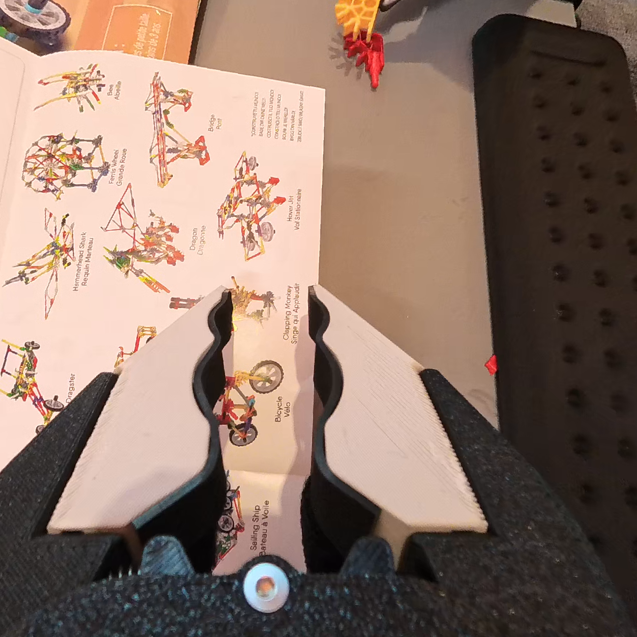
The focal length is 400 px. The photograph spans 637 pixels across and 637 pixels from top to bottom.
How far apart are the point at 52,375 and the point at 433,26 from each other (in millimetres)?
308

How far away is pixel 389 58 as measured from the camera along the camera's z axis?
10.29 inches

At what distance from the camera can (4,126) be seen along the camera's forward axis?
0.17 m

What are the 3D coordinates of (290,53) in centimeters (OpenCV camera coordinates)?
(-2.0, -15.7, 24.4)

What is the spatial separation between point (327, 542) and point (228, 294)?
0.393ft

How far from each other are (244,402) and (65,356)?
0.256 ft

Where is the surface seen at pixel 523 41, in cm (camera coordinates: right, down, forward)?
(12.1, -16.7, 26.5)

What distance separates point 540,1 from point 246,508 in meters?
0.38

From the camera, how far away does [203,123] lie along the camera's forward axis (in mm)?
189

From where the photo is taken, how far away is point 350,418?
0.08 m

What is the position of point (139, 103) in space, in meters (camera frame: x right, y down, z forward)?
(-0.087, -0.101, 0.184)

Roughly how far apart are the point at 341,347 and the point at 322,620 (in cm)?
6.4

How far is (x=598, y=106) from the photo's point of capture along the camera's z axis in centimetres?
26.4

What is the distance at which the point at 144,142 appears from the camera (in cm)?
18.0

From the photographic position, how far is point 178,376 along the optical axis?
0.09 meters

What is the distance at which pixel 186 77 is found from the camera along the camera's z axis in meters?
0.19

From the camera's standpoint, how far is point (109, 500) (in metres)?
0.06

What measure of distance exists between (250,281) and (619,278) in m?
0.20
